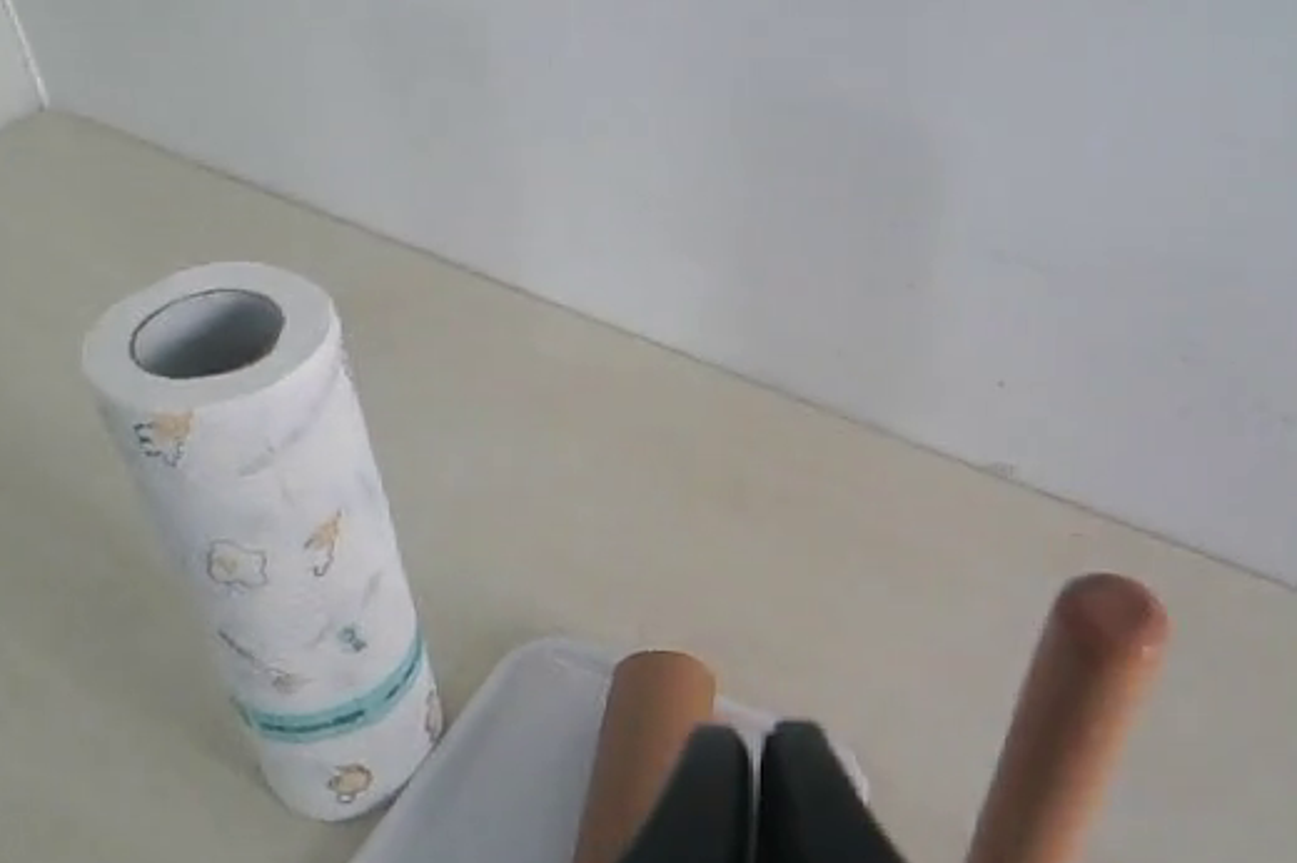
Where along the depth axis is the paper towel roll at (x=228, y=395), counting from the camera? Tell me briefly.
16 inches from the camera.
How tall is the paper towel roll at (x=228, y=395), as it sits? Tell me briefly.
Its top is 10 inches up.
